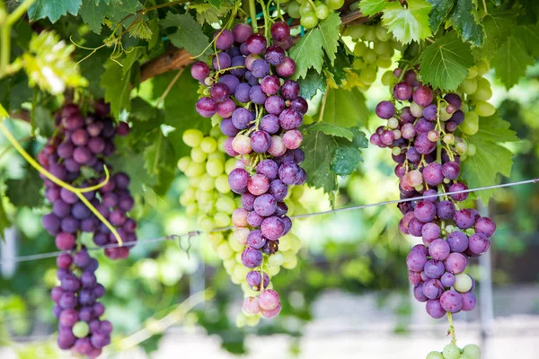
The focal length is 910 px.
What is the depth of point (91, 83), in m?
1.043
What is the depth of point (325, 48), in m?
0.813
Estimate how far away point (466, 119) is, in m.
0.877
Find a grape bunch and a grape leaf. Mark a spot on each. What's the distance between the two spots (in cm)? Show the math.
Grape bunch: at (256, 143), depth ≈ 75.7 cm
Grape leaf: at (489, 154), depth ≈ 90.0 cm
Gap in the image plane ≈ 22.9 cm
Depth gap = 90.0 - 75.7 = 14.3 cm
Straight-line distance = √(gap in the image plane² + depth gap²) = √(22.9² + 14.3²) = 27.0 cm
